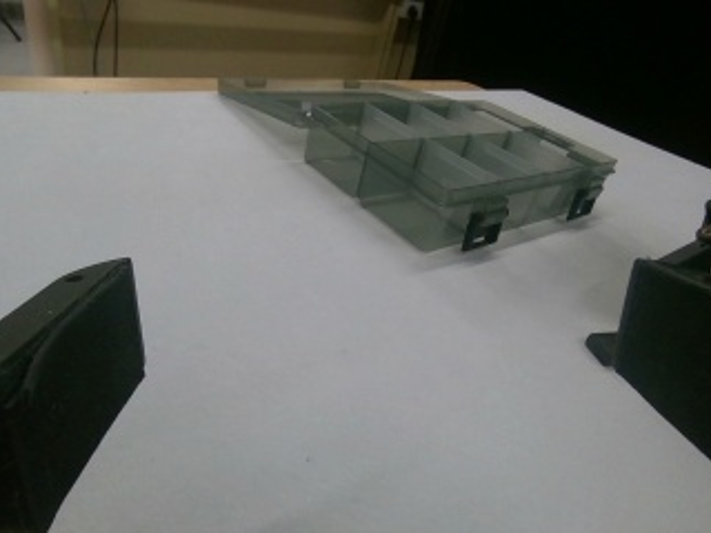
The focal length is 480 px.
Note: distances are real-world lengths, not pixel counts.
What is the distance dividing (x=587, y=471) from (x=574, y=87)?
125.2cm

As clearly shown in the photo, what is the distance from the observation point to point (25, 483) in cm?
5.8

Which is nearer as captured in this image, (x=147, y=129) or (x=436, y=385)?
(x=436, y=385)

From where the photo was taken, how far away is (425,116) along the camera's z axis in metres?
0.371

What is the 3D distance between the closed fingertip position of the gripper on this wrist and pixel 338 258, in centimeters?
14.3

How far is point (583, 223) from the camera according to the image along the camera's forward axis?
0.366m

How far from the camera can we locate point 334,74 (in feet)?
6.030

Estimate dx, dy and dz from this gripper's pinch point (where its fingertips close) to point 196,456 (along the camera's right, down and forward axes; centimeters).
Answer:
(-5.2, 5.7, 3.4)

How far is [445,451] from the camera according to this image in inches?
6.70

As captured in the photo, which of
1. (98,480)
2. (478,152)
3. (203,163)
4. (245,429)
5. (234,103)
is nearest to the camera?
(98,480)

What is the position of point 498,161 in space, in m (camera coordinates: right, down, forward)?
(0.096, -0.071, 0.333)

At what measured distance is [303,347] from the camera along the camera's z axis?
0.643 feet

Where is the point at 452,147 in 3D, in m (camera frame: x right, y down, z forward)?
(0.066, -0.082, 0.337)

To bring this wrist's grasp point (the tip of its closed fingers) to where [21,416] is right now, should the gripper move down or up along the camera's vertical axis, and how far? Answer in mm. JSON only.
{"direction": "down", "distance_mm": 17}

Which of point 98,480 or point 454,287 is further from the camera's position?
point 454,287

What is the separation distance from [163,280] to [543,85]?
1.320 meters

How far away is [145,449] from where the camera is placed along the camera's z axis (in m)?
0.144

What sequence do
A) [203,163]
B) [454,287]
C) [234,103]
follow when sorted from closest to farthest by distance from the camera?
[454,287] < [203,163] < [234,103]

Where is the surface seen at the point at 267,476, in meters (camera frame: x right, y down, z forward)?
(-0.027, 0.065, 0.147)

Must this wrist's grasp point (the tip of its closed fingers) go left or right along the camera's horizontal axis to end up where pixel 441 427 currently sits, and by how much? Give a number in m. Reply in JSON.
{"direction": "right", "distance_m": 0.028}

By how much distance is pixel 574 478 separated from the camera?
0.573 feet

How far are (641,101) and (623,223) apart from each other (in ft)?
2.967

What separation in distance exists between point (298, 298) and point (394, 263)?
6.6cm

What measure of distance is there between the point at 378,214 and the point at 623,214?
8.88 inches

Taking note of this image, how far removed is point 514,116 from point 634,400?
275mm

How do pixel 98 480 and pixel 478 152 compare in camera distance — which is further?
pixel 478 152

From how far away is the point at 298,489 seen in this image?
5.74 inches
